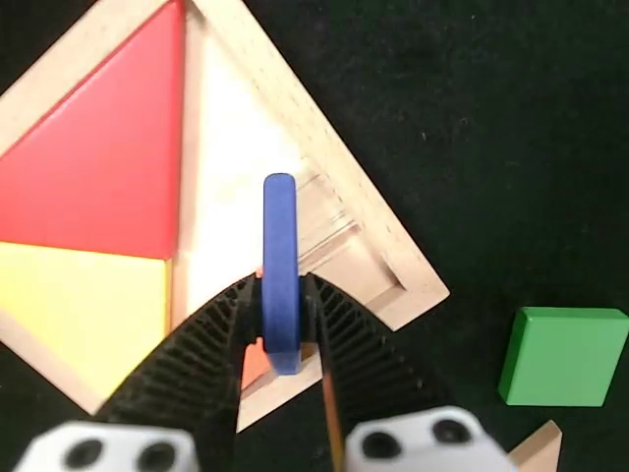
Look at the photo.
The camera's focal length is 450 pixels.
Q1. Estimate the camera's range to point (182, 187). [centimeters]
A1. It's 13.0 centimeters away.

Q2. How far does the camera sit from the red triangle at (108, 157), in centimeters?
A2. Somewhere near 12.3 centimeters.

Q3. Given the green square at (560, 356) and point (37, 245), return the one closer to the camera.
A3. It looks like point (37, 245) is nearer.

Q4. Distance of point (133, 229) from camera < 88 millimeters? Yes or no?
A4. No.

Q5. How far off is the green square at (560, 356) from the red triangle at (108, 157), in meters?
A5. About 0.155 meters, straight-line.

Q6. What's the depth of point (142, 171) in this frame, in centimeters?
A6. Maybe 12.4 centimeters.

